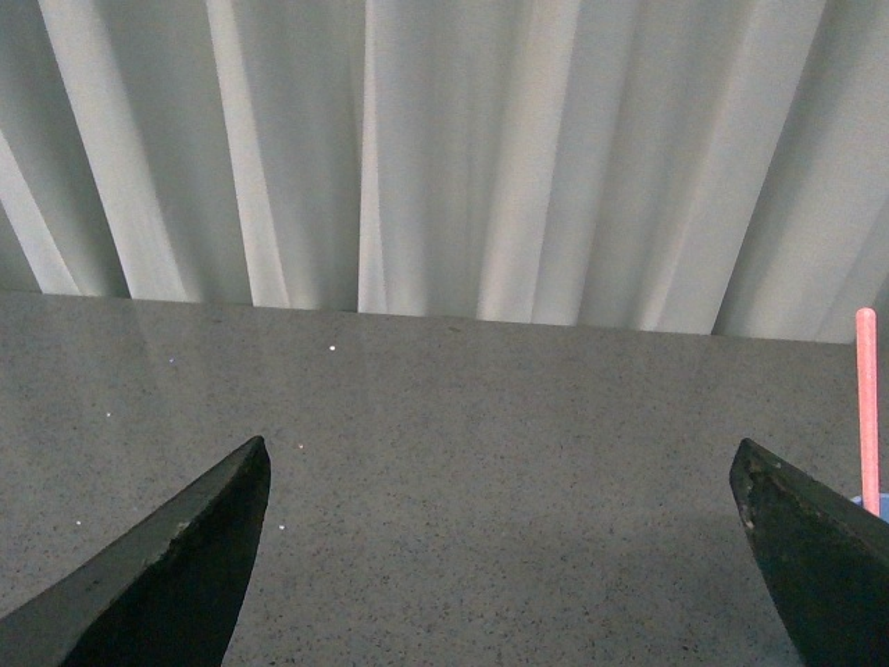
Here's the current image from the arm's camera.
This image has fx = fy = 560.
Query: Measured only along the gripper's pointing direction, how far away from the fingertips is the thin pink chopstick at (866, 318)? Round it. Reply in plain English.
Result: I'd say 0.18 metres.
Query: Gripper needs to go left or right to reach the thin pink chopstick at (866, 318)? Reply in plain English.
Result: Hmm, right.
